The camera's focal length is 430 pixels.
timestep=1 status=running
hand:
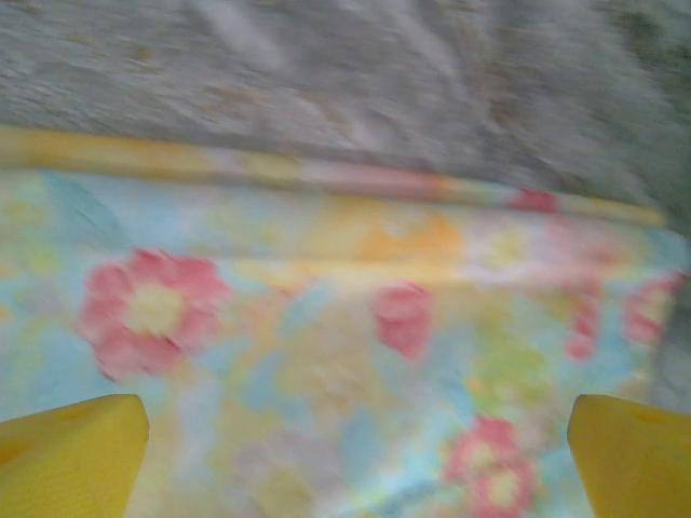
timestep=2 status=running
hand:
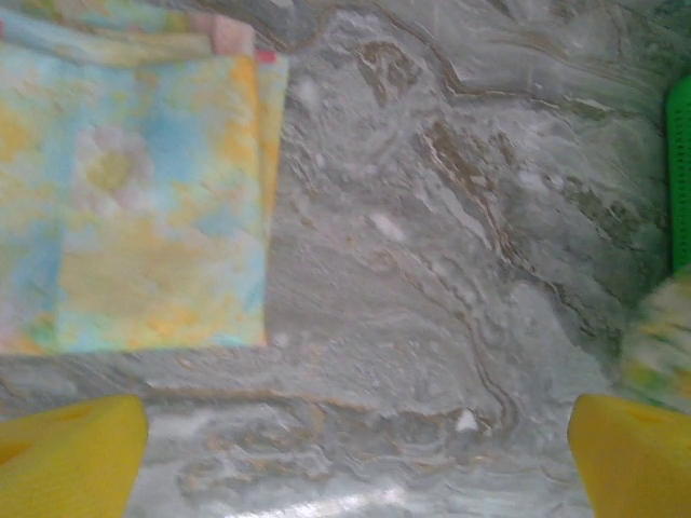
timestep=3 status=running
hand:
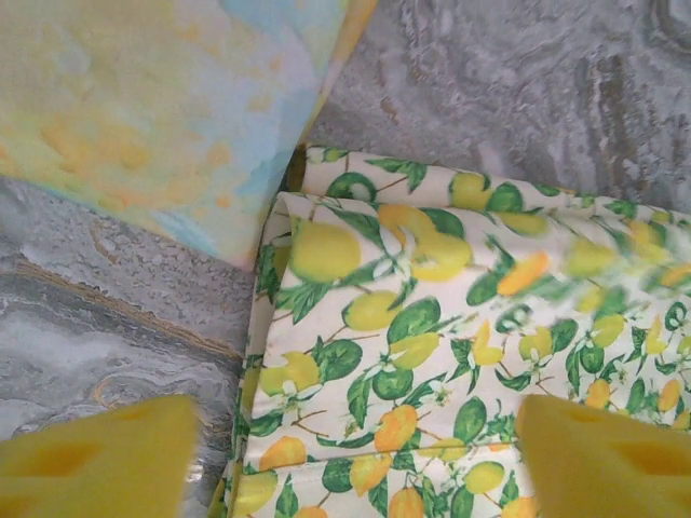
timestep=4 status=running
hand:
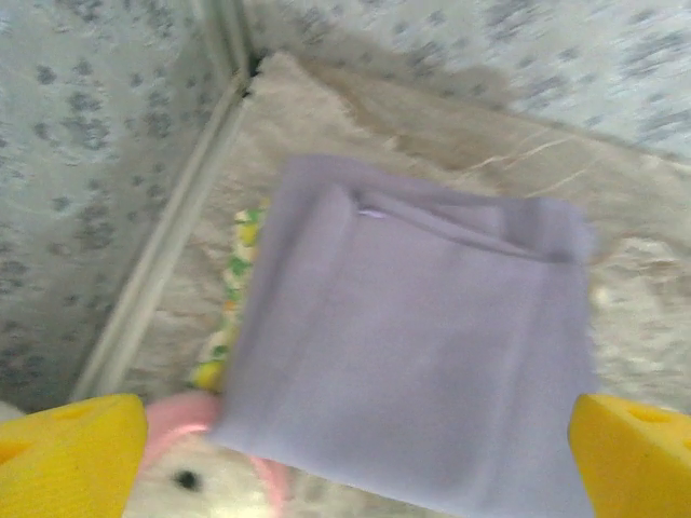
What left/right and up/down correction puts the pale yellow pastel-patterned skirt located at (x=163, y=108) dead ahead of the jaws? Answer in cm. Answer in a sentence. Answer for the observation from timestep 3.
Move 5.4 cm to the left and 5.9 cm up to align with the pale yellow pastel-patterned skirt located at (x=163, y=108).

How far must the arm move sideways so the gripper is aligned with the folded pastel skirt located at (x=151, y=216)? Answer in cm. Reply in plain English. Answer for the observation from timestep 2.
Roughly 11.0 cm to the left for the folded pastel skirt located at (x=151, y=216).

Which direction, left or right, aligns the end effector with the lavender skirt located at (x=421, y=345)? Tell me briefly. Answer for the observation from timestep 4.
Going by the photo, right.

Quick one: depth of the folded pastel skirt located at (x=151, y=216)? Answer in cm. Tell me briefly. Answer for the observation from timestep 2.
Roughly 22.6 cm from the viewpoint.

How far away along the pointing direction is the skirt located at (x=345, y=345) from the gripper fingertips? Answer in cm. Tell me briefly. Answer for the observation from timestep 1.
8.0 cm along the approach axis.

